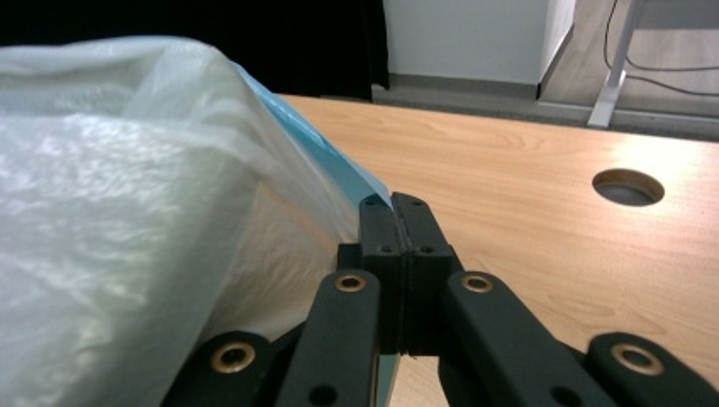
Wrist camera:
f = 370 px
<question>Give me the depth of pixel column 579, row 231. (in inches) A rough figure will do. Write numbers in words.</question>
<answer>Eleven inches.</answer>
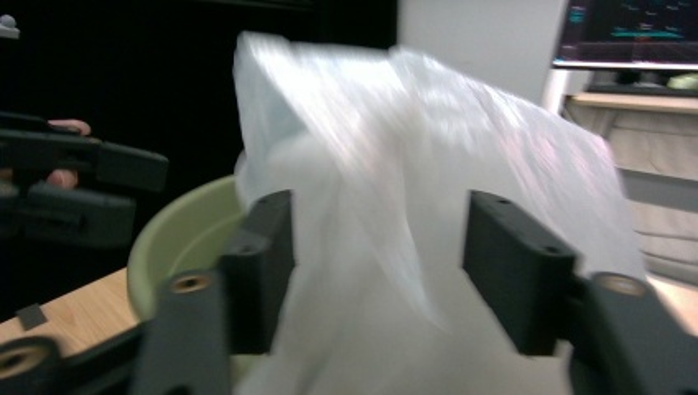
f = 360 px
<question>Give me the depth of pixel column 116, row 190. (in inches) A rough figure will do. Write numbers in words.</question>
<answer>Forty-four inches.</answer>
